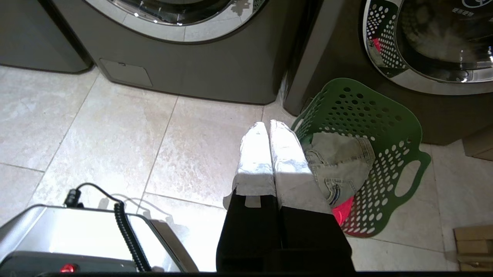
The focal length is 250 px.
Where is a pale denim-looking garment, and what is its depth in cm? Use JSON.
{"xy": [339, 155], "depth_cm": 77.7}
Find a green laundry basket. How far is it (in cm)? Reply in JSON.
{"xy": [349, 110], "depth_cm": 76.2}
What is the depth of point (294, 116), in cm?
99.1
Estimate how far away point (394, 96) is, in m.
0.76
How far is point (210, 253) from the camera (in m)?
0.77
